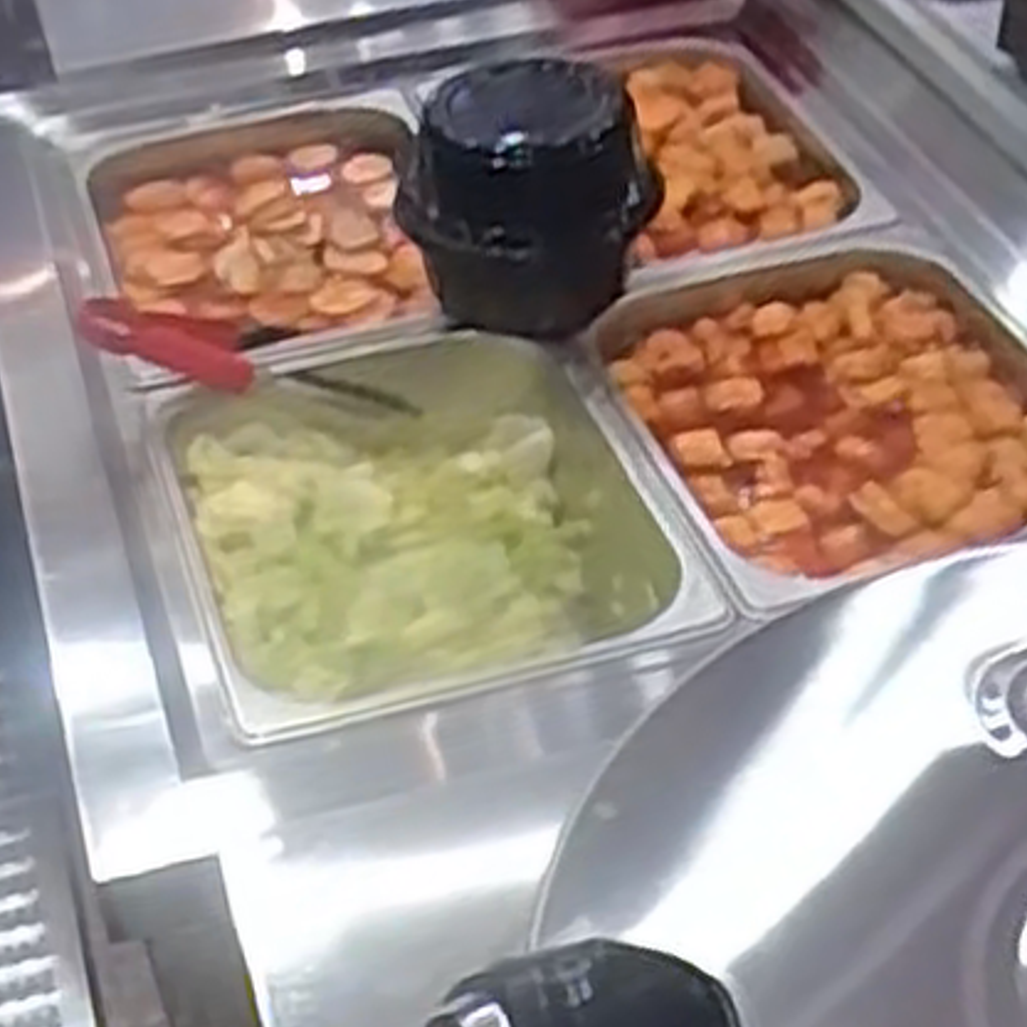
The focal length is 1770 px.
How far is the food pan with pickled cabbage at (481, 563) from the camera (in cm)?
102.8
